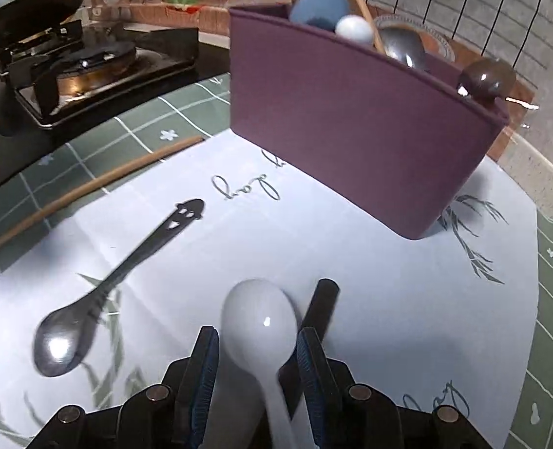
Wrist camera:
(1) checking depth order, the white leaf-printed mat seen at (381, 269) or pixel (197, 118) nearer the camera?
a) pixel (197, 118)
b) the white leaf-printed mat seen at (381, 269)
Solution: b
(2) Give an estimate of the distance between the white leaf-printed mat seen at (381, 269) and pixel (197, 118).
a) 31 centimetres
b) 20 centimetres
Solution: b
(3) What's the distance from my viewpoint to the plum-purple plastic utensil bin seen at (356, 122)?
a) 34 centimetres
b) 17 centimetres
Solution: b
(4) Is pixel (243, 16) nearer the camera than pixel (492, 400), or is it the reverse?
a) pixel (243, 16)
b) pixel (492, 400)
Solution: b
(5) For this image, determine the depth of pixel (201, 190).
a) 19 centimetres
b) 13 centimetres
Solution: a
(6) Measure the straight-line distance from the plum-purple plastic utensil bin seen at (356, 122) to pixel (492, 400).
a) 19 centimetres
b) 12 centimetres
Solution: a
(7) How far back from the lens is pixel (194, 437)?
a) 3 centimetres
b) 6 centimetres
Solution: b
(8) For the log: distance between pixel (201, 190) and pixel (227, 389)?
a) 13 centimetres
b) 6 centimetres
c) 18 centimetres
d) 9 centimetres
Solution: a
